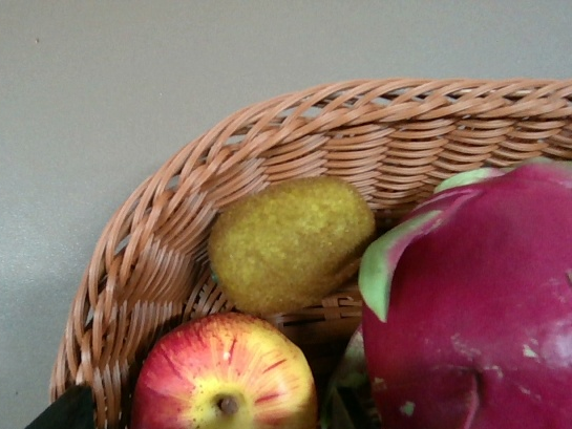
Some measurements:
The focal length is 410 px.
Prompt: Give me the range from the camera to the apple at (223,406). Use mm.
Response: around 146 millimeters

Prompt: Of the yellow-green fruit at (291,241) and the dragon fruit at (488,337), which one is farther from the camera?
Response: the yellow-green fruit

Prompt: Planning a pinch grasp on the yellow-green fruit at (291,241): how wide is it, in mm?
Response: around 67 millimeters

